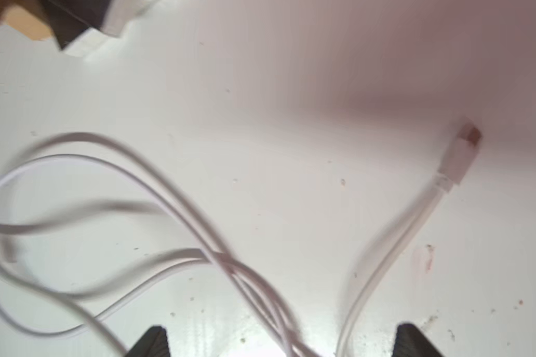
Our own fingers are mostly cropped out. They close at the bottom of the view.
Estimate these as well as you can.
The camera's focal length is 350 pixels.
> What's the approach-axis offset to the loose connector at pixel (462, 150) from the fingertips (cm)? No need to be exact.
8 centimetres
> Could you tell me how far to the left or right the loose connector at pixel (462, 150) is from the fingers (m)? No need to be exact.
right 0.08 metres
